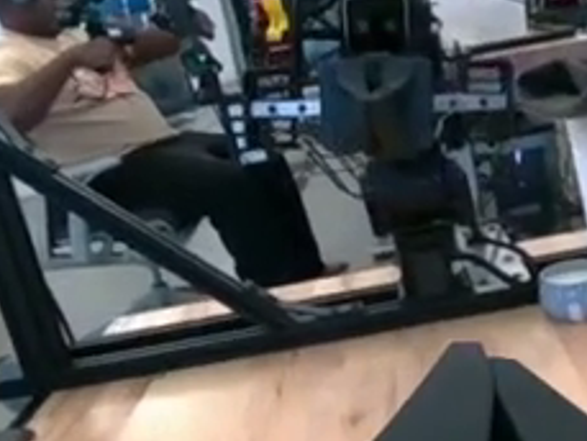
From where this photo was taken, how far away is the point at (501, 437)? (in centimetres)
Its depth is about 8.1 centimetres.
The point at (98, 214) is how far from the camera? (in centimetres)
About 76.3 centimetres from the camera.
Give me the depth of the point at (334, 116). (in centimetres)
55.7 centimetres or so.
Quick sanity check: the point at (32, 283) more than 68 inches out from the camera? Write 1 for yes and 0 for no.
0
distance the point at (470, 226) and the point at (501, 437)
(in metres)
approx 0.677 metres
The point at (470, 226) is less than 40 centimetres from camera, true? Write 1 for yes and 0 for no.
0
